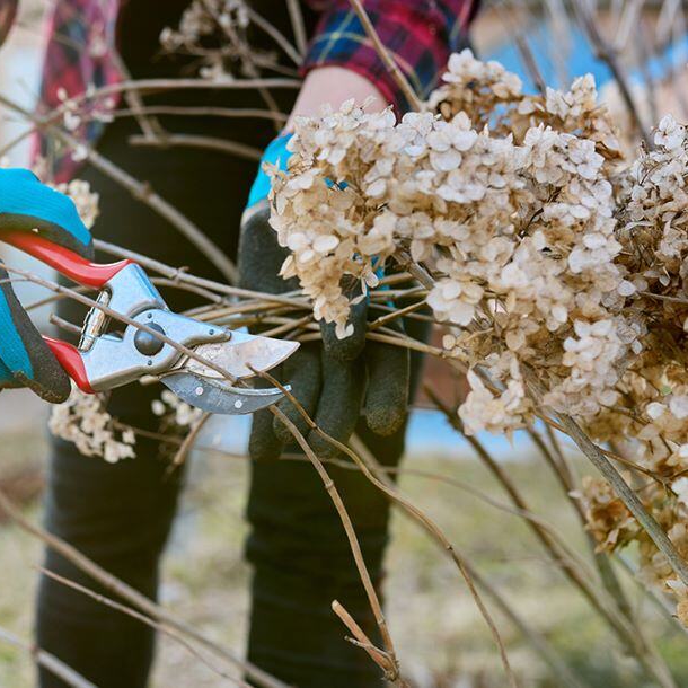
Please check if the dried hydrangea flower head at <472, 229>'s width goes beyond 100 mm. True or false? True
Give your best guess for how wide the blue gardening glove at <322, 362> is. My estimate is 95 mm.
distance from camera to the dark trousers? 1140 mm.
